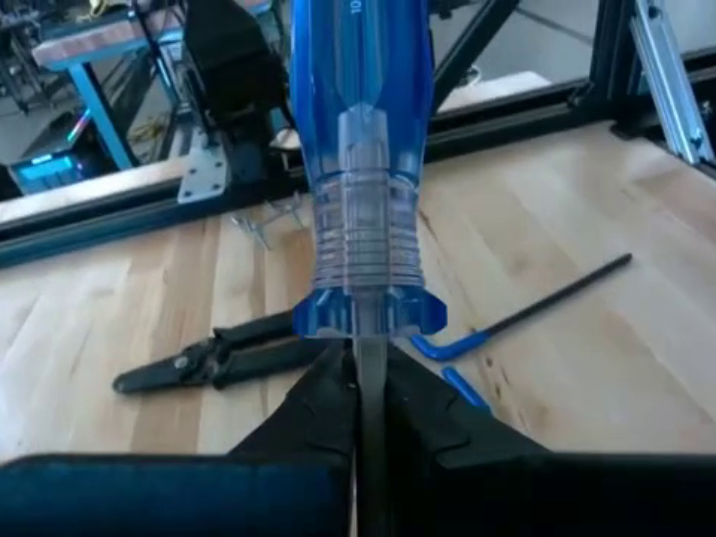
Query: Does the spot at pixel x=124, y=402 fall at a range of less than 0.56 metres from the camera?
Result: Yes.
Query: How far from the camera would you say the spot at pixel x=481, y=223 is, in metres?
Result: 0.400 metres.
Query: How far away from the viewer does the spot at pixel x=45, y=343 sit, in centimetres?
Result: 37.2 centimetres.
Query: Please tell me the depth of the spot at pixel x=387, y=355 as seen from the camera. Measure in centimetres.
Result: 9.2 centimetres.
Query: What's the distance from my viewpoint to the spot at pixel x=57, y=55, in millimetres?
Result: 1396 millimetres.
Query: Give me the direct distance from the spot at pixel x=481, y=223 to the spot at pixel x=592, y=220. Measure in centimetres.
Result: 8.1 centimetres.
